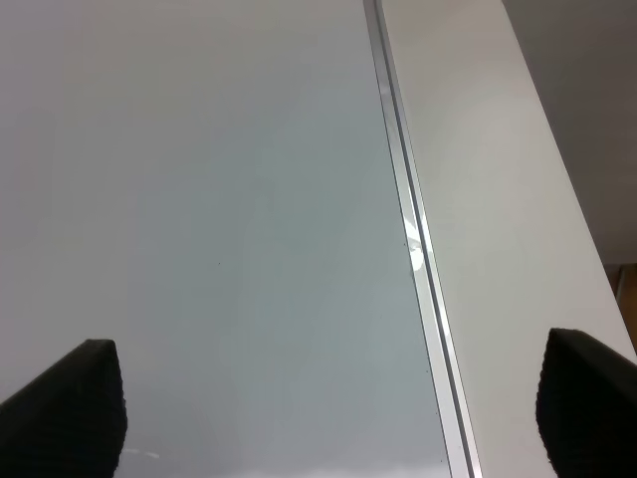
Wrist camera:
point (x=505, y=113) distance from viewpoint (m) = 0.55
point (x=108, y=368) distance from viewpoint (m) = 0.11
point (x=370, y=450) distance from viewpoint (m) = 0.35
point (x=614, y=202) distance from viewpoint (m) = 1.12
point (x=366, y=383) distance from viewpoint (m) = 0.38
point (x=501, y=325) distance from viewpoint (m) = 0.42
